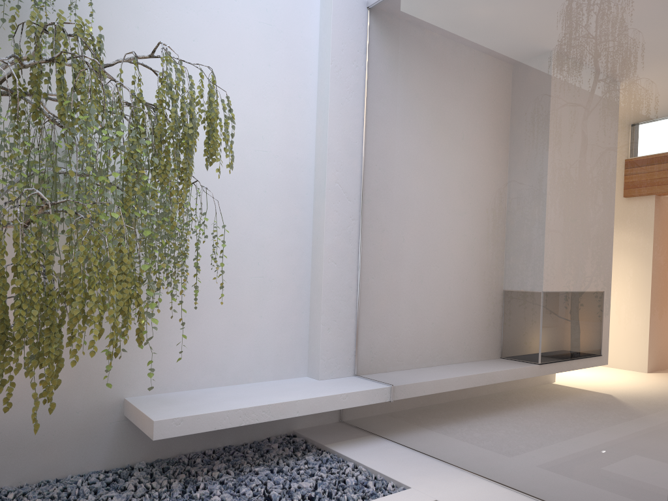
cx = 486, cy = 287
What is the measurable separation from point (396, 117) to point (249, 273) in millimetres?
1471

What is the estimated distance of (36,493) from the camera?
2.88 metres

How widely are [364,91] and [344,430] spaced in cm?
255

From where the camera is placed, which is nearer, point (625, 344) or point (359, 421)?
point (625, 344)

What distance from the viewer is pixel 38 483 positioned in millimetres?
3023

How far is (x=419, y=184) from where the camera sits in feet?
11.9

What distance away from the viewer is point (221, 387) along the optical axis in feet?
12.0

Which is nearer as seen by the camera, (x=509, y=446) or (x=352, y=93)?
(x=509, y=446)

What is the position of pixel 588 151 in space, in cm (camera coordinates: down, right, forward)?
(-66, 47, 266)

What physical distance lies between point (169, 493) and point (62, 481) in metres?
0.70

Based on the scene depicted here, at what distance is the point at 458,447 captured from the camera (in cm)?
331

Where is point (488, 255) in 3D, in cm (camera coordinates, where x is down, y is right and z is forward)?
(-19, 0, 315)

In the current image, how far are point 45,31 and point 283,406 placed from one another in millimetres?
2128

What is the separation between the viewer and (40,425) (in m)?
3.03

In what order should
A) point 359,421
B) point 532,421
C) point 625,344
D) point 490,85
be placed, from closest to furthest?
point 625,344, point 532,421, point 490,85, point 359,421

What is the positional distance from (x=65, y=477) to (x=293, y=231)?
1972mm

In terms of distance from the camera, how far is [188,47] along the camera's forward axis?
3471mm

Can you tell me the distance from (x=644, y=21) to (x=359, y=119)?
2.36 metres

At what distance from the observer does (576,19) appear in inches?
108

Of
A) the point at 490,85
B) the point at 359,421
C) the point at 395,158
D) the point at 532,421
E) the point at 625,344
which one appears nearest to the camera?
the point at 625,344

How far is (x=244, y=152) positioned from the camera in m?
3.73

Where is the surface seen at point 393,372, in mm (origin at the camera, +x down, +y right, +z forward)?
(589, -653, 3820)

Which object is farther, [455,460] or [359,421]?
[359,421]
